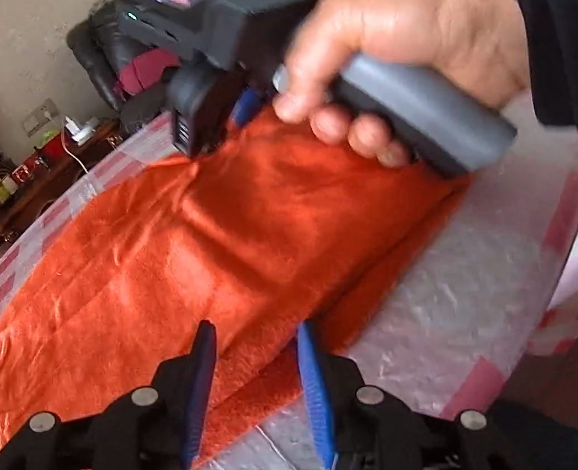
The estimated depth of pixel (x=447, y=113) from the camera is 11.7 centimetres.
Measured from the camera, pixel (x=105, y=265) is 21.1 centimetres away.
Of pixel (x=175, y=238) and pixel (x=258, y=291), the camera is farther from pixel (x=175, y=238).
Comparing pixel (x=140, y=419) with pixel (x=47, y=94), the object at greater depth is pixel (x=47, y=94).
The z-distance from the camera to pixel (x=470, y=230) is 13.6 centimetres.
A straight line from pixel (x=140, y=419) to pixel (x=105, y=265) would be 17.4 centimetres long.
